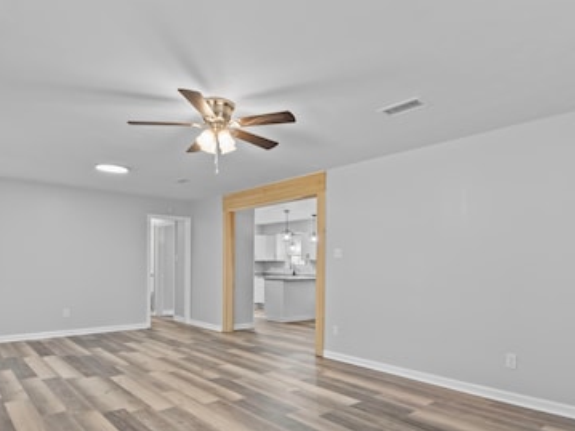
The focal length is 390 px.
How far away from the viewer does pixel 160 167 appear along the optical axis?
5203 mm

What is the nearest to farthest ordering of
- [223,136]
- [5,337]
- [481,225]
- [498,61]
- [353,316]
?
[498,61]
[223,136]
[481,225]
[353,316]
[5,337]

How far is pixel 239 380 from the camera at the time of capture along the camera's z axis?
12.8ft

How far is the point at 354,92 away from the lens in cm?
299

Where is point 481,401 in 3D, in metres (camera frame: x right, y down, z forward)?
(1.75, 1.69, 3.40)

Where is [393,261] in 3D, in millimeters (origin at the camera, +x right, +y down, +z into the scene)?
(1187, 554, 4431)

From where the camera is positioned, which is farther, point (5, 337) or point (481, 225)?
point (5, 337)

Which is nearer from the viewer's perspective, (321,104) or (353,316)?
(321,104)

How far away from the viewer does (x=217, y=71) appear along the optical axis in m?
2.67

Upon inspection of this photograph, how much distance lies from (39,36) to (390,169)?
11.4ft

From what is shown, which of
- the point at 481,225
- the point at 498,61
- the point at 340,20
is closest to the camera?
the point at 340,20

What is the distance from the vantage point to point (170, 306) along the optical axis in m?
8.79

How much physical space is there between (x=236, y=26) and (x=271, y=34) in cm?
20

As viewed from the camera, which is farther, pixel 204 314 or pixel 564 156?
pixel 204 314

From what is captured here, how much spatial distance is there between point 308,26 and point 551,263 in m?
2.76

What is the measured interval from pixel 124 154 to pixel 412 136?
3.14 m

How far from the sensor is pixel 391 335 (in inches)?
171

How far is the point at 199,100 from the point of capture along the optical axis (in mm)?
2600

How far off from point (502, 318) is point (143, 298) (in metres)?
5.90

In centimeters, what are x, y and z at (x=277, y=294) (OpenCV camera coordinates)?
(-21, 171, 817)

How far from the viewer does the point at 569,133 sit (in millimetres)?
3370

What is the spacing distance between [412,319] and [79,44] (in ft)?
12.4

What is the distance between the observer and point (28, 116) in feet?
11.3
